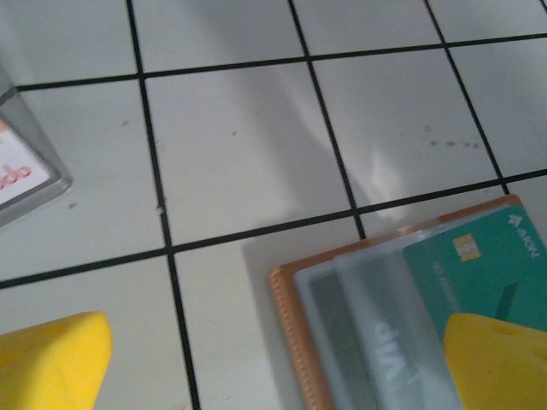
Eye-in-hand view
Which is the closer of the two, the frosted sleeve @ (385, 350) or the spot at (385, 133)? the frosted sleeve @ (385, 350)
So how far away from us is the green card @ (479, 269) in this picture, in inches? 7.1 in
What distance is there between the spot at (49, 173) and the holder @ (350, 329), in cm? 16.0 cm
